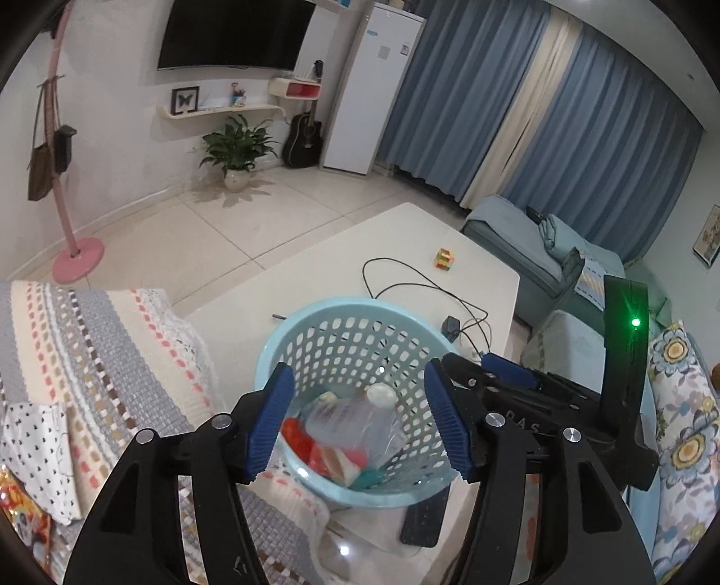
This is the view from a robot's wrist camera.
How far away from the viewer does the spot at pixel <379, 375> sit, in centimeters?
44.8 cm.
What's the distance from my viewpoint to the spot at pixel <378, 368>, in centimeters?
Roughly 44.1 cm from the viewpoint.
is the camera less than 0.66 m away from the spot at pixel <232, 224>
no
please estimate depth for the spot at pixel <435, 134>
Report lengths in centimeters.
212.9 cm or so.
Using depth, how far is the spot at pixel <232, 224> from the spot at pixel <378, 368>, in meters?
Straight line: 1.372 m.
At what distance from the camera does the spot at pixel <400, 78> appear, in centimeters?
Somewhere near 176.7 cm.
